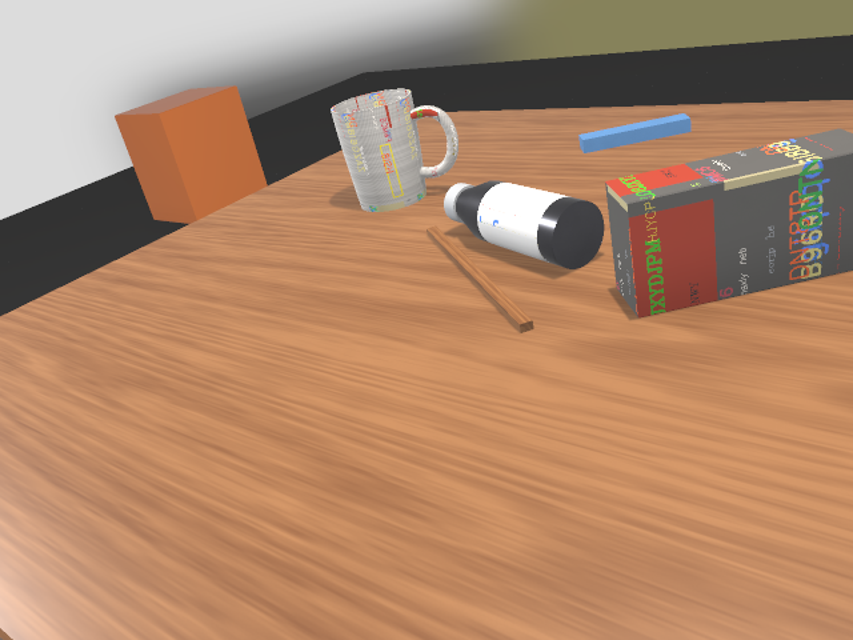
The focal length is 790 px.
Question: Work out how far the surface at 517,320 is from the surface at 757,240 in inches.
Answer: 5.4 inches

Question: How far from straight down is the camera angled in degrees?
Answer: 64°

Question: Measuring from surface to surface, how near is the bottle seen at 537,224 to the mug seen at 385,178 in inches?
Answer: 3.2 inches

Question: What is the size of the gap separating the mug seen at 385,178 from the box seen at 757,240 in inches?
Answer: 10.0 inches

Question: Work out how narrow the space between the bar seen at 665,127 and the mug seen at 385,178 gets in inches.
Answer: 4.9 inches

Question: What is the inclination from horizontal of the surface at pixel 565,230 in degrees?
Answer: 90°

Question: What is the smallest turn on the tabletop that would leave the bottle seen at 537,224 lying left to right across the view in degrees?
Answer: 56°

